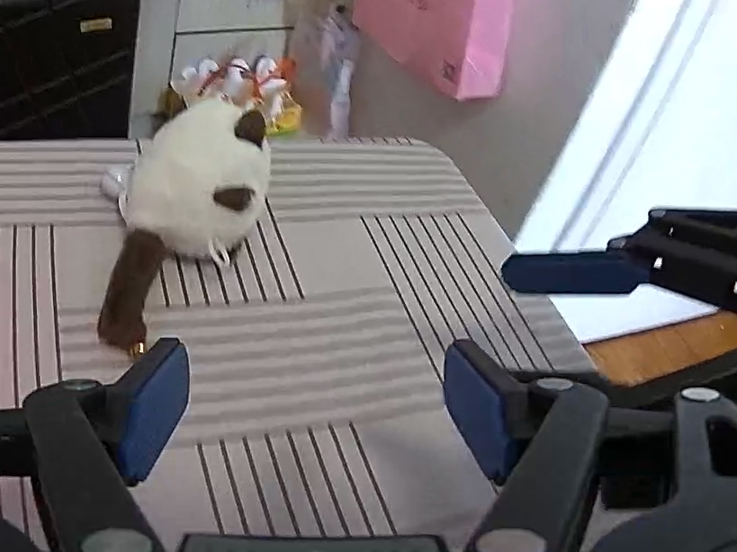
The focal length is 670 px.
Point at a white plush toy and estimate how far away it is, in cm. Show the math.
Position in the image: (193, 196)
Endpoints: (110, 276), (264, 119)
Apparent size = sqrt((264 - 110)**2 + (276 - 119)**2) = 220 px
Physical size ~ 10.9 cm
Distance = focal length * physical size / apparent size = 670 * 10.9 / 220 = 33.2 cm
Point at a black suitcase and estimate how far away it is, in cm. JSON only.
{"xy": [23, 54], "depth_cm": 85.7}
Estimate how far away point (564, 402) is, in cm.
9.6
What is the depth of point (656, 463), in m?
0.09
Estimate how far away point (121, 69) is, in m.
0.96
